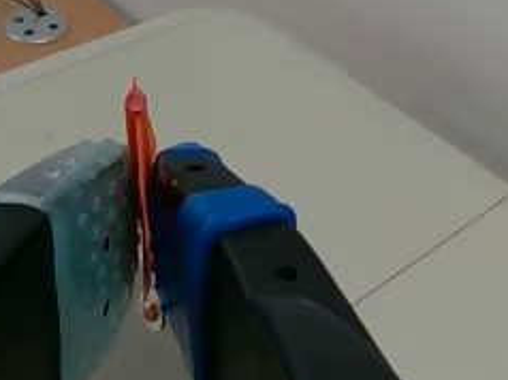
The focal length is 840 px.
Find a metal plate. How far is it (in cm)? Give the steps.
Pixel: (37, 28)
Edge pixels: (5, 26), (67, 26)
Span in the image = 67 - 5 = 62 px
Physical span ~ 7.1 cm
Depth = focal length * physical span / span in the image = 840 * 7.1 / 62 = 96.2 cm
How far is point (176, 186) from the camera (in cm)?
11.4
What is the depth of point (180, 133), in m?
0.519
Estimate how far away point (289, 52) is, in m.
0.598
